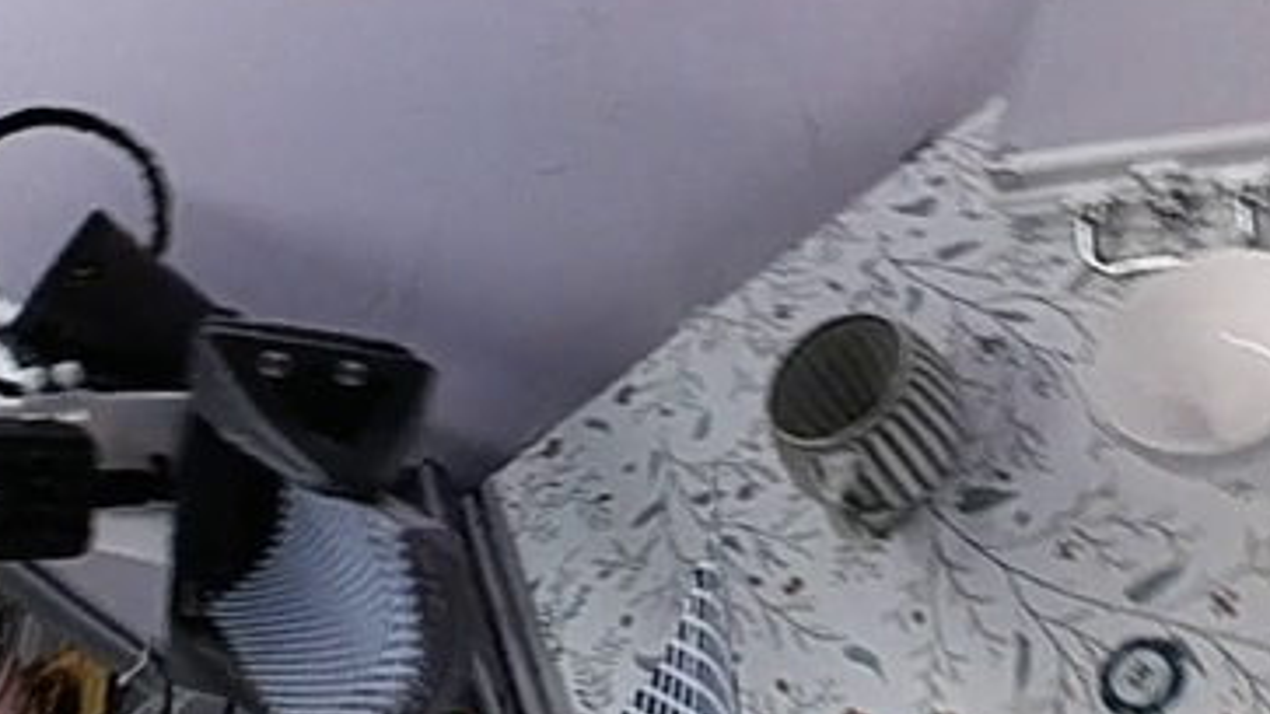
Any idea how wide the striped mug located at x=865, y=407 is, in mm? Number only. 108
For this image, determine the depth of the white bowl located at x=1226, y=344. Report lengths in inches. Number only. 22
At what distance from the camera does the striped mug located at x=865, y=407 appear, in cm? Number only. 63
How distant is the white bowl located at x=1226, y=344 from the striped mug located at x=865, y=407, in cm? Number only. 19
